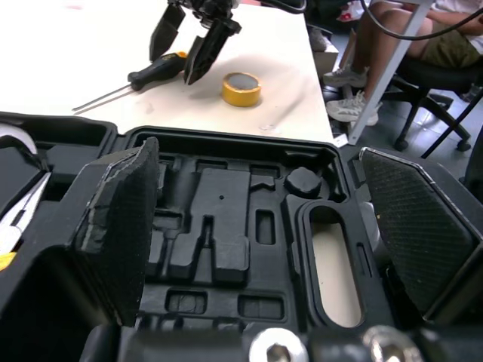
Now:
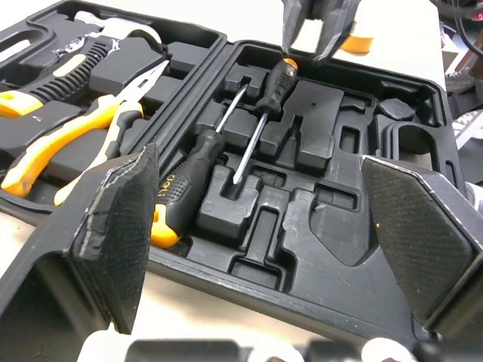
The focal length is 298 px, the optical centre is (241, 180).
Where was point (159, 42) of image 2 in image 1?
[34, 152]
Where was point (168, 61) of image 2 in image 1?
[49, 175]
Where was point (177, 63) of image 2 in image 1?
[61, 176]
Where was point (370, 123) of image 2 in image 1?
[282, 201]
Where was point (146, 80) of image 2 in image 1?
[23, 211]
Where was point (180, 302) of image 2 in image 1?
out of view
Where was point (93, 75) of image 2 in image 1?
out of view
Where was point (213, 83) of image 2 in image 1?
hidden
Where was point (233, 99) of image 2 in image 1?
hidden
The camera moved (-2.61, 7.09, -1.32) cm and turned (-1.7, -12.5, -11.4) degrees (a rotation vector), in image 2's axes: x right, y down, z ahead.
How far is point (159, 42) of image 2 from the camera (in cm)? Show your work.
In image 1: (34, 152)
Lens distortion: small
With the camera's turn undone = (34, 152) rotated by (1.7, 12.5, 11.4) degrees = (127, 117)
Disparity in y = 117 − 42 = 75 px
Pixels from centre = 117 − 180 = -63 px
Depth = (focal length × move down − pixels from centre × move ahead) / disparity = (298 × 7.09 − (-63) × (-1.32)) / 75 = (2112.82 − 83.16) / 75 = 2029.66 / 75 = 27.1 cm
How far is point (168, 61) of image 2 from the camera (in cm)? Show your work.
In image 1: (49, 175)
Lens distortion: small
With the camera's turn undone = (49, 175) rotated by (1.7, 12.5, 11.4) degrees = (135, 139)
Disparity in y = 139 − 61 = 78 px
Pixels from centre = 139 − 180 = -41 px
Depth = (focal length × move down − pixels from centre × move ahead) / disparity = (298 × 7.09 − (-41) × (-1.32)) / 78 = (2112.82 − 54.12) / 78 = 2058.7 / 78 = 26.4 cm
